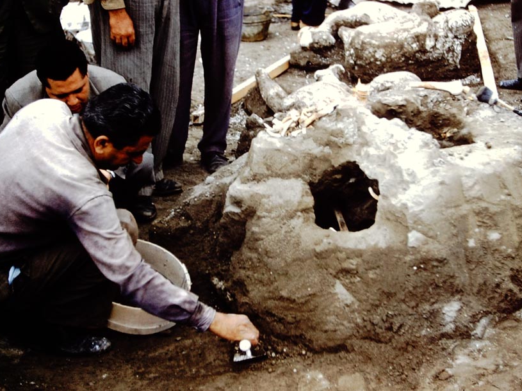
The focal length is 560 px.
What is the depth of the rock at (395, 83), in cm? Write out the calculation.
Endpoints: (369, 86), (420, 78)
Physical size ≈ 28.9 cm
Size in the image = √((420 − 369)² + (86 − 78)²) = 52 px
Distance from the camera = focal length × physical size / size in the image = 560 × 28.9 / 52 = 311.2 cm
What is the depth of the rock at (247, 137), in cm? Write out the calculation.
Endpoints: (262, 118), (235, 156)
Physical size ≈ 28.6 cm
Size in the image = √((262 − 235)² + (156 − 118)²) = 47 px
Distance from the camera = focal length × physical size / size in the image = 560 × 28.6 / 47 = 340.8 cm
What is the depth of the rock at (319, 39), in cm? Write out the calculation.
Endpoints: (298, 40), (335, 40)
Physical size ≈ 34.3 cm
Size in the image = 335 − 298 = 37 px
Distance from the camera = focal length × physical size / size in the image = 560 × 34.3 / 37 = 519.1 cm
